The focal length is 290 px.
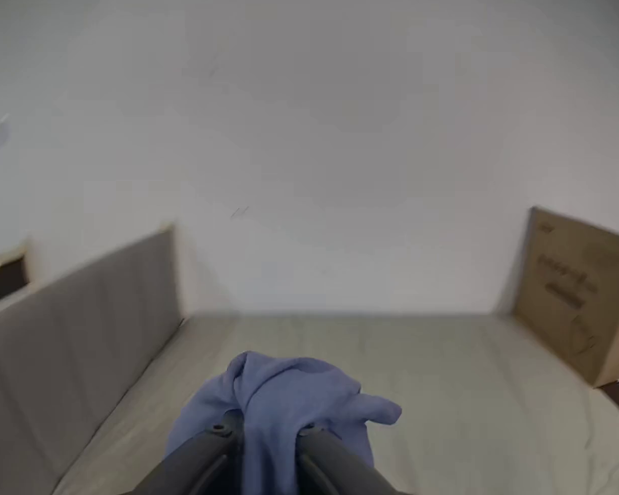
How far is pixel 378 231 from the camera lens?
3.529ft

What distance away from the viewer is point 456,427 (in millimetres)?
536

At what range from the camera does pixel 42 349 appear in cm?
33.5

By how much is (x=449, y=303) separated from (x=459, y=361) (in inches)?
14.74

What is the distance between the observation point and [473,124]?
0.994 metres

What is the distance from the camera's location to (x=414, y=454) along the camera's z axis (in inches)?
18.44

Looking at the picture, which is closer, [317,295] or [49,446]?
[49,446]

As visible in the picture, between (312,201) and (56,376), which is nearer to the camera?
(56,376)

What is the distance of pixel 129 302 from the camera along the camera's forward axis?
2.193 feet

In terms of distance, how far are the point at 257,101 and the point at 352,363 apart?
3.106ft

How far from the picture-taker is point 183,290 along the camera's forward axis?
1.094 metres

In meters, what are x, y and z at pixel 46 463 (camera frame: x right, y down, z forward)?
(-0.473, 0.382, 0.258)

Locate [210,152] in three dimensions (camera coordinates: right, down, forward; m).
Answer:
(-0.351, -0.364, 0.994)

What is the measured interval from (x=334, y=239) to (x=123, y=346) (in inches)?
31.29

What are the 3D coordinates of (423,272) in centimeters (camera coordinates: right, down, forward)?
(46.1, 8.8, 111.4)

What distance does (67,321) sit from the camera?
16.33 inches

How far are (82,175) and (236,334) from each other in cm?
97.2

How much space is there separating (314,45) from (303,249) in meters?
0.788

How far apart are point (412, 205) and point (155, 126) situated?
40.28 inches

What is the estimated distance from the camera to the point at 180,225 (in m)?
1.040
